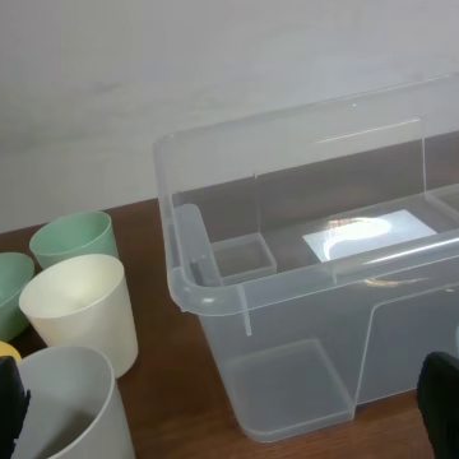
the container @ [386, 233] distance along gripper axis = 31.9 cm
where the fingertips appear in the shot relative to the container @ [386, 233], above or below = below
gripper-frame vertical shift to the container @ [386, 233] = down 12.3 cm
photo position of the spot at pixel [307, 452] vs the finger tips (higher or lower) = lower
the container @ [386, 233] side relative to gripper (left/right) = right
